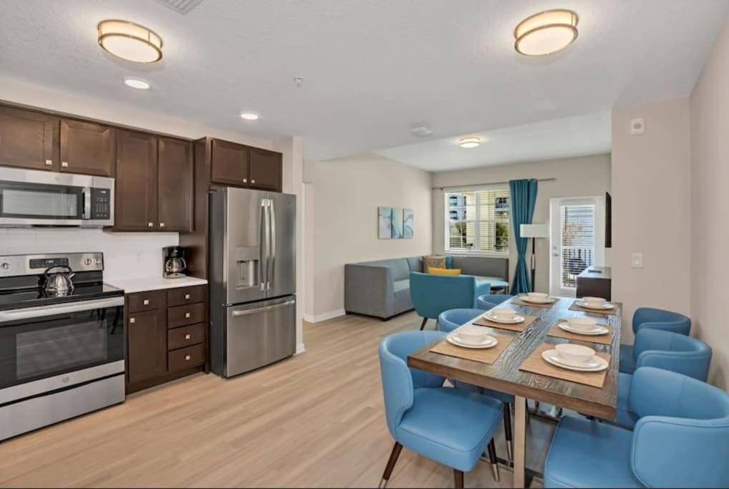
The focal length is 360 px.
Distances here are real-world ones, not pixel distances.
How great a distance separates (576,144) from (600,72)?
361 centimetres

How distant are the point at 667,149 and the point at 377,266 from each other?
11.7 ft

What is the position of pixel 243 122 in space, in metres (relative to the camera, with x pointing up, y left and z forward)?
(1.18, 1.17, 3.50)

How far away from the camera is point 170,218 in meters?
3.41

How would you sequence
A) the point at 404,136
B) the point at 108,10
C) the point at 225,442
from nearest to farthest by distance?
1. the point at 108,10
2. the point at 225,442
3. the point at 404,136

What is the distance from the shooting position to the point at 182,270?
364 centimetres

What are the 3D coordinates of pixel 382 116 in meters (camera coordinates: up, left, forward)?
(1.19, -0.17, 3.36)

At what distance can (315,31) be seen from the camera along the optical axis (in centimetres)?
196

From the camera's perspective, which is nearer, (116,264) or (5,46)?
(5,46)

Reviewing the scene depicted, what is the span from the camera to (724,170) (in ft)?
6.43

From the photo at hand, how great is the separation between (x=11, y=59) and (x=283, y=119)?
6.05 ft

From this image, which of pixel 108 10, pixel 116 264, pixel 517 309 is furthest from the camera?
pixel 116 264

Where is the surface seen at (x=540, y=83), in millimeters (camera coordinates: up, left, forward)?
(1172, -1278, 2639)

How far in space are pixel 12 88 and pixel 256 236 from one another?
6.58 feet

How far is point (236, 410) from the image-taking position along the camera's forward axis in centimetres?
273

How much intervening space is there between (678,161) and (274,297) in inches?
146

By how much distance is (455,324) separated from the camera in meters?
2.48

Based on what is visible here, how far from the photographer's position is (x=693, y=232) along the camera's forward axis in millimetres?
2732

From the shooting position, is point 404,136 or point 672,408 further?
point 404,136

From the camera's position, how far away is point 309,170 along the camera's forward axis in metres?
5.33

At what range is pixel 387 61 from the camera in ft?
7.54

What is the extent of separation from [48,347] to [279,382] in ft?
5.52
